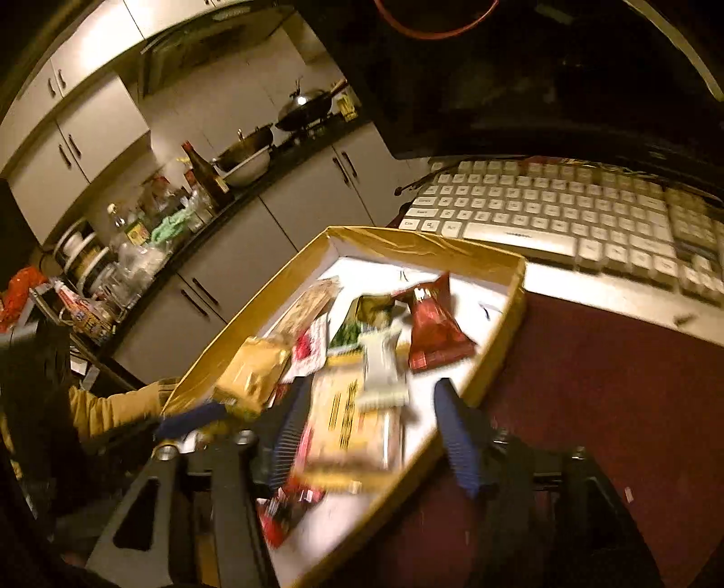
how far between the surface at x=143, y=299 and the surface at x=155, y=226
452 millimetres
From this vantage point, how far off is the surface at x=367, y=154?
1140 millimetres
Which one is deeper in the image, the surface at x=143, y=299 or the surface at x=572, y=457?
the surface at x=143, y=299
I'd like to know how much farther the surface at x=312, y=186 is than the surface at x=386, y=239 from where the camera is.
736 millimetres
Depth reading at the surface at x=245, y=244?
896 millimetres
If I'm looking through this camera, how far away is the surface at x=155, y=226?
917 millimetres
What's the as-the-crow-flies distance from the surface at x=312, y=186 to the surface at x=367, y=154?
339 millimetres
